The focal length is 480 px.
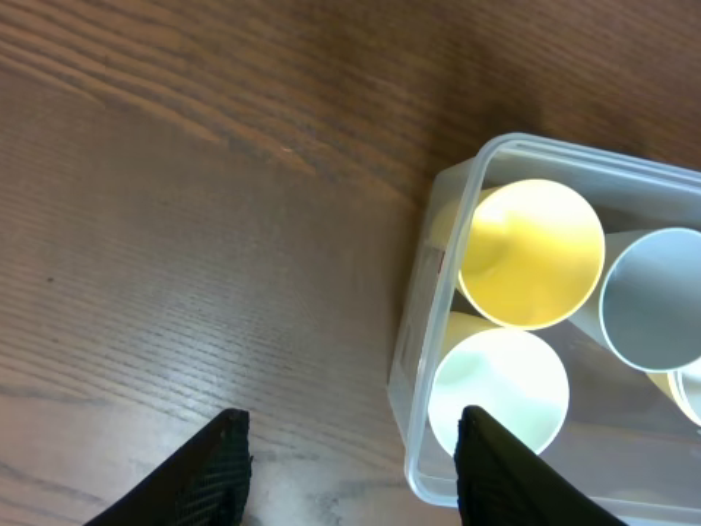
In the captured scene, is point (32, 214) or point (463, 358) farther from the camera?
point (32, 214)

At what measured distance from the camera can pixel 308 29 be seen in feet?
0.95

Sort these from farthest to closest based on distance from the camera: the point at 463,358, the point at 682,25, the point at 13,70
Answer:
the point at 682,25 > the point at 13,70 > the point at 463,358

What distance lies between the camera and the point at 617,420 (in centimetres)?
35.8

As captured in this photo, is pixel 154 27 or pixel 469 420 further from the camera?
pixel 154 27

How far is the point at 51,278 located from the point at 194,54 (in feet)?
0.53

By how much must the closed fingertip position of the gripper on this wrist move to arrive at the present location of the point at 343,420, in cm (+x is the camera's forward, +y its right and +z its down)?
(23.3, -0.2, 7.5)

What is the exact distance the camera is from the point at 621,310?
29.7cm

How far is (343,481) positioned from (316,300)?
0.13 meters

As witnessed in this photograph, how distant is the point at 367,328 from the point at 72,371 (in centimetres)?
19.2

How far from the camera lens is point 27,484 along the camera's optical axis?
303mm

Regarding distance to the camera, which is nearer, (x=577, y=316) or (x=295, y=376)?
(x=577, y=316)

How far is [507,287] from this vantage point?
0.948ft

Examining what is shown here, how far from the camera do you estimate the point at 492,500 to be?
0.07 meters

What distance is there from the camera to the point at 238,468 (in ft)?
0.29

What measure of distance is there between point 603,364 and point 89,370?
357 mm

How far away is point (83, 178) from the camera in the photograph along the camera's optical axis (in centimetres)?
28.4

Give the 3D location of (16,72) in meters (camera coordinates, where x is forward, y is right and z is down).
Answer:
(0.271, -0.195, -0.111)

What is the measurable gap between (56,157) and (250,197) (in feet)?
0.39

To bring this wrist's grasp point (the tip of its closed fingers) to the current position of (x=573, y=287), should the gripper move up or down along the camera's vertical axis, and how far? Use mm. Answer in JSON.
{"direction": "up", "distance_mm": 21}

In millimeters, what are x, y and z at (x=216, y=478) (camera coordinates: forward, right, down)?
(73, -21, 34)

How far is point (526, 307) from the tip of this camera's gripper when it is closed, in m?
0.19

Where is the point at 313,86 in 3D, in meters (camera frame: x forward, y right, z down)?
(0.296, -0.023, -0.110)

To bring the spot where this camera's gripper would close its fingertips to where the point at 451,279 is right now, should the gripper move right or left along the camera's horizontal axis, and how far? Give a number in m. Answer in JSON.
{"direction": "right", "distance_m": 0.050}

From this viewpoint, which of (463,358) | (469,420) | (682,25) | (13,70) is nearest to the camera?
(469,420)

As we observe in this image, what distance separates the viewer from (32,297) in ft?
0.95

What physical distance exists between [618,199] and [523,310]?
0.10 meters
